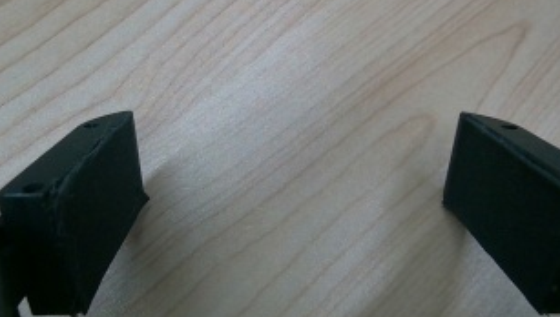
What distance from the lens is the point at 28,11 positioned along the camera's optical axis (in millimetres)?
124

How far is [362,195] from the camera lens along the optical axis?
107 mm

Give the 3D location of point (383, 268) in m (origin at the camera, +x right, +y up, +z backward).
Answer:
(0.026, -0.028, -0.100)

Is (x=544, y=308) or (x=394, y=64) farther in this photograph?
(x=394, y=64)

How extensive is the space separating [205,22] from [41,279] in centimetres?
9.0

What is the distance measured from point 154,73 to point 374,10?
0.074 metres

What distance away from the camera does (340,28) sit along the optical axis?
0.417 feet

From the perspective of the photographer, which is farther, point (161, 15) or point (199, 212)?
point (161, 15)

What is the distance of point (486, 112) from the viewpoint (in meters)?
0.118

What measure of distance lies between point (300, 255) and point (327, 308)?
0.046ft

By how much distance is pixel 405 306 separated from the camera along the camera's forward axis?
9.7 centimetres

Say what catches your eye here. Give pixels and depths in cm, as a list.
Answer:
- bare wooden table [276,42]: 12.4 cm

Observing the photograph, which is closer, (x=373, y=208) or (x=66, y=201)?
(x=66, y=201)

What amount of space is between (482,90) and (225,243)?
89 mm

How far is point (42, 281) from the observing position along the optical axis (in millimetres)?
65

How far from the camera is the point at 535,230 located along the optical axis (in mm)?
69

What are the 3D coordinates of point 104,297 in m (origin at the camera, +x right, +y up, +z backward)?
(-0.042, -0.034, -0.095)

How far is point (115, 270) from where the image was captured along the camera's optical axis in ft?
0.319
